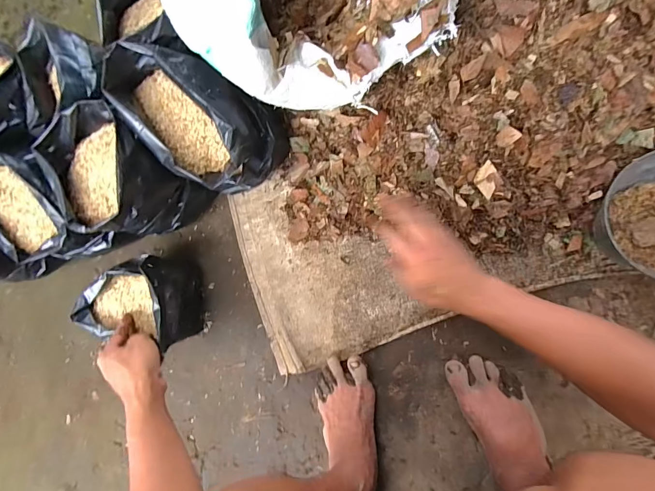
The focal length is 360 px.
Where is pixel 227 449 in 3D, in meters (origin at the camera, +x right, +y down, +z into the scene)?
(-0.165, 0.338, 0.602)

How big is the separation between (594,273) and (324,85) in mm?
451

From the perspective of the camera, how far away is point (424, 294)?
0.442 m

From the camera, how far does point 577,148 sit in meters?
0.500

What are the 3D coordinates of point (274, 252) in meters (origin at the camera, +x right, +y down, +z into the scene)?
(-0.091, 0.011, 0.618)

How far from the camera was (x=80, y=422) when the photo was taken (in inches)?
25.00

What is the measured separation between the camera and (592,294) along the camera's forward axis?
513mm

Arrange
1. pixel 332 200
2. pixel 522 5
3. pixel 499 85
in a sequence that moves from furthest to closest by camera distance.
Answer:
pixel 332 200, pixel 499 85, pixel 522 5

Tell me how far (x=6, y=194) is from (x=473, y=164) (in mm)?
662

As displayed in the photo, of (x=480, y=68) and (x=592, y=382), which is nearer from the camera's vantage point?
(x=592, y=382)

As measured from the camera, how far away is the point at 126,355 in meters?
0.464

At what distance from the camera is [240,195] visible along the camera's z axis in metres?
0.644

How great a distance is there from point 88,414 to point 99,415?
0.022 m

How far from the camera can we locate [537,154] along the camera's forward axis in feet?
1.704

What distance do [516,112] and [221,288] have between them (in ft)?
1.753

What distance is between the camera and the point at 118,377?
1.519ft

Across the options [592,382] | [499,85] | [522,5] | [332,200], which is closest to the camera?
[592,382]

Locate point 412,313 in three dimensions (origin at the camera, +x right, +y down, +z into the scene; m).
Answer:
(0.131, 0.105, 0.562)

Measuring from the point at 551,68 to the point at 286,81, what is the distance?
1.138ft

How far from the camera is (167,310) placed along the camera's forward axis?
53.9 centimetres

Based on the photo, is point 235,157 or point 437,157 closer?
point 235,157

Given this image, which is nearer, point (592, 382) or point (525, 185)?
point (592, 382)

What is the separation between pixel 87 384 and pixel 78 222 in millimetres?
327
